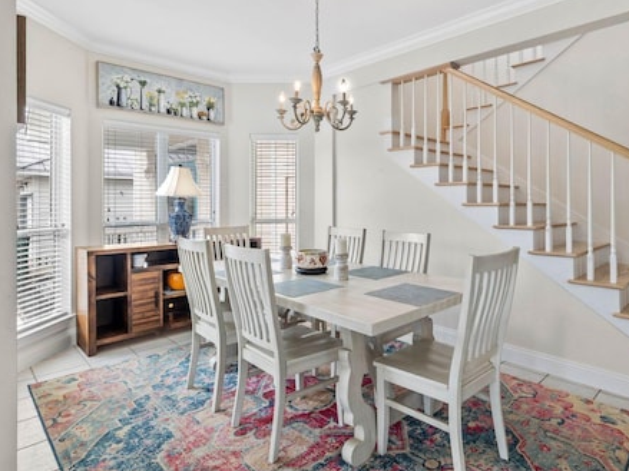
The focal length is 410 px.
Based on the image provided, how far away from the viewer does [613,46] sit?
334cm

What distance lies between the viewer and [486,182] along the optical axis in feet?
11.3

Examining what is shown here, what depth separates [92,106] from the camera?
4.00 metres

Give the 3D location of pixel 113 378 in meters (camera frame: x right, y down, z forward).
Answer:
(-1.42, 1.02, 3.15)

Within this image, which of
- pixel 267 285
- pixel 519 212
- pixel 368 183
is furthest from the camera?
pixel 368 183

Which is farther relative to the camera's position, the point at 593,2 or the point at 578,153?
the point at 578,153

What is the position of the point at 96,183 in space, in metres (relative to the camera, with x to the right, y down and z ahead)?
(-2.06, -0.51, 4.07)

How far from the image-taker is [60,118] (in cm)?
372

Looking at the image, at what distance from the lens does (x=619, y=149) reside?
92.4 inches

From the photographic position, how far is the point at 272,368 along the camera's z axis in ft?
7.05

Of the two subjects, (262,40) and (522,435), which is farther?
(262,40)

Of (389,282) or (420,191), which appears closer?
(389,282)

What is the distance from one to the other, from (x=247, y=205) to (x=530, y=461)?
3827 millimetres

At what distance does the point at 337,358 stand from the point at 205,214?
3.03 metres

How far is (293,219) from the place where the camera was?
16.4ft

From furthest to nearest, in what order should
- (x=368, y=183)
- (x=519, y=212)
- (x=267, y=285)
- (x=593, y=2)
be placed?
(x=368, y=183)
(x=519, y=212)
(x=593, y=2)
(x=267, y=285)

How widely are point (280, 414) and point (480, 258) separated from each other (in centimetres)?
125

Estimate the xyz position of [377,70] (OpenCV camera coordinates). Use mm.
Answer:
(649, -1676, 3958)

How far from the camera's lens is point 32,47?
3276mm

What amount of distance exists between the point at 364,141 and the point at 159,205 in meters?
2.28

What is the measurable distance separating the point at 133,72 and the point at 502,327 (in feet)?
13.6

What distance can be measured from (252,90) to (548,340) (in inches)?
159

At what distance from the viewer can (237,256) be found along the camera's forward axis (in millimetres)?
2148
